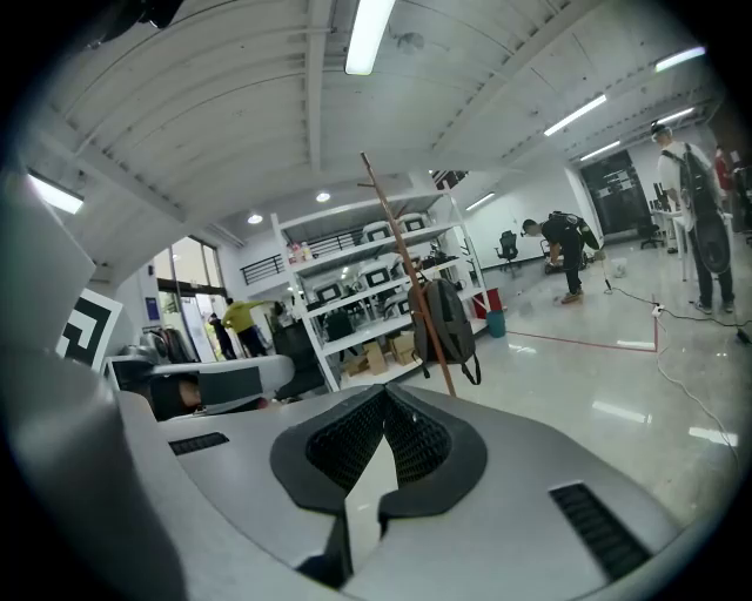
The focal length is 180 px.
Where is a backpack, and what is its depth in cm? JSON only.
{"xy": [440, 292], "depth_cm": 79.1}
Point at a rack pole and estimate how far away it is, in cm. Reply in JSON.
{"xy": [424, 313], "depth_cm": 82.8}
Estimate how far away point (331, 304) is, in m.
1.506
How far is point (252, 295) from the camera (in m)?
5.475
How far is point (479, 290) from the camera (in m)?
1.959
